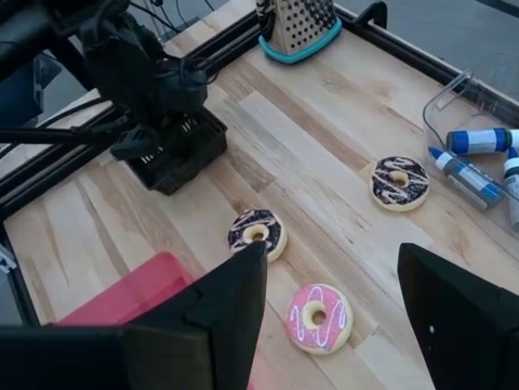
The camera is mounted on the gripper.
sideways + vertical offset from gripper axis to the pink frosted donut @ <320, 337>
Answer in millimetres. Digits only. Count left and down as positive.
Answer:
[-12, 241]
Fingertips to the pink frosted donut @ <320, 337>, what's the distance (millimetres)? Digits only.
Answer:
334
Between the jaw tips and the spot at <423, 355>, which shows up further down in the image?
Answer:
the spot at <423, 355>
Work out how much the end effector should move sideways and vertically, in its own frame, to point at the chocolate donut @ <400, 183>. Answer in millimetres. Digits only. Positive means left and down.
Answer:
[-130, 102]
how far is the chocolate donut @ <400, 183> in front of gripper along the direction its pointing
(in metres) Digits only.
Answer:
0.378
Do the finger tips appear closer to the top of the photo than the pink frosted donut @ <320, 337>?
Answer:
yes
